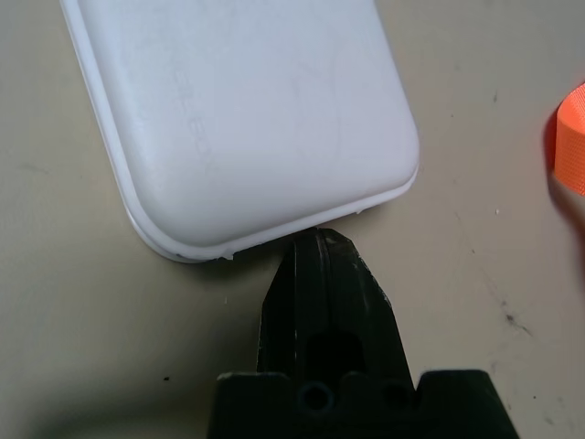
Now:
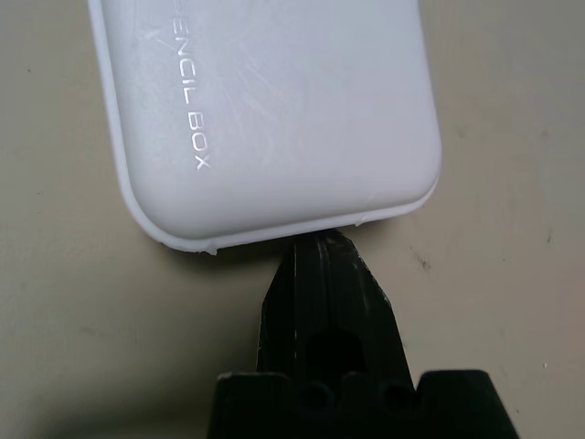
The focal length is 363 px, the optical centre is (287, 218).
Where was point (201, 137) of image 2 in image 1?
moved
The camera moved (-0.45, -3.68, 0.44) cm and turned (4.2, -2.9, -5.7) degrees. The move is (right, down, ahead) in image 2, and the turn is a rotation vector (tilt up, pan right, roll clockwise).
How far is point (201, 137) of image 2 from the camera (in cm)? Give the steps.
Match in image 1: it moved, so can't triangulate
Estimated depth ≈ 9.2 cm
